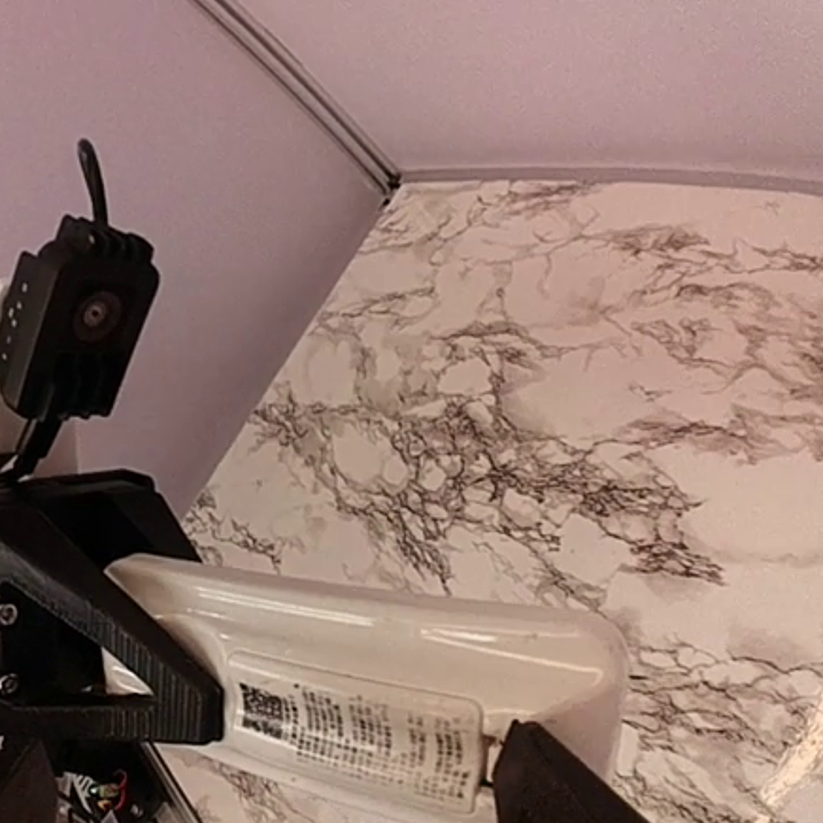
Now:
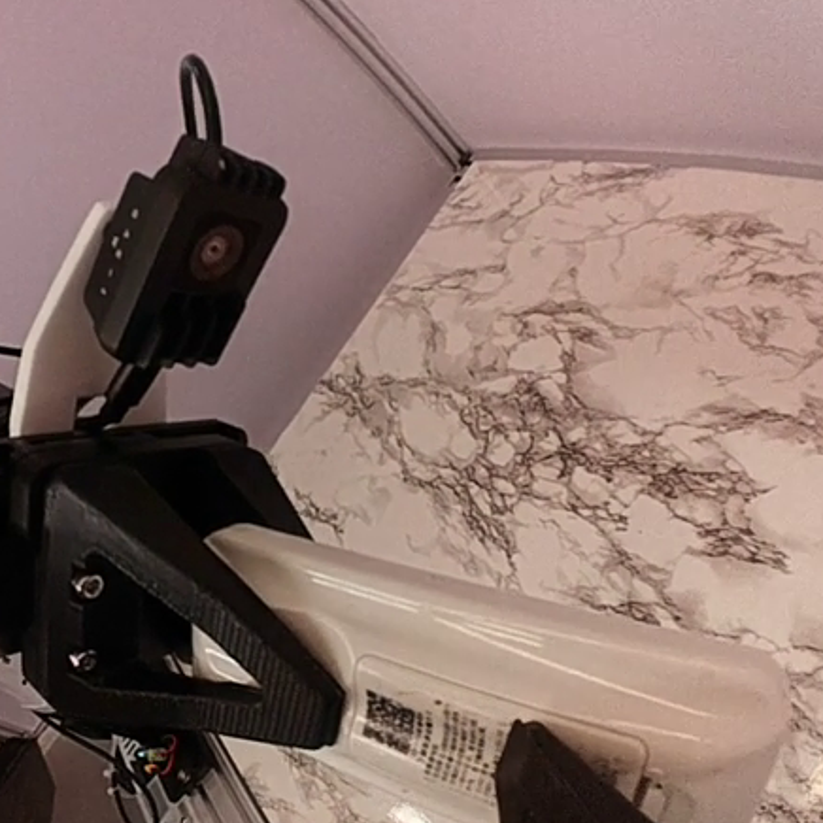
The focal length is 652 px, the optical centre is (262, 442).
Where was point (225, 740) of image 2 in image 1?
[171, 771]
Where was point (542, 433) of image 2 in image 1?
[473, 456]
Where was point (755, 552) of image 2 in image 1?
[690, 566]
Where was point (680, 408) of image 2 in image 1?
[610, 425]
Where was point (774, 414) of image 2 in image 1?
[704, 427]
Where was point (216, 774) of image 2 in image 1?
[168, 808]
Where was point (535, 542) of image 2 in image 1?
[469, 566]
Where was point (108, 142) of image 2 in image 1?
[36, 180]
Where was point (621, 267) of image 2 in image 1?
[548, 285]
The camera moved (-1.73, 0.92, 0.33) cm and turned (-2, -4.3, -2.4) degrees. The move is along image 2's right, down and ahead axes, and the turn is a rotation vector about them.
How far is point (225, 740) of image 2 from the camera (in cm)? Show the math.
In image 1: (171, 771)
Lens distortion: too large to triangulate
Depth: about 57.6 cm
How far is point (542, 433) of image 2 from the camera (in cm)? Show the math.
In image 1: (473, 456)
Lens distortion: too large to triangulate
Depth: about 49.3 cm
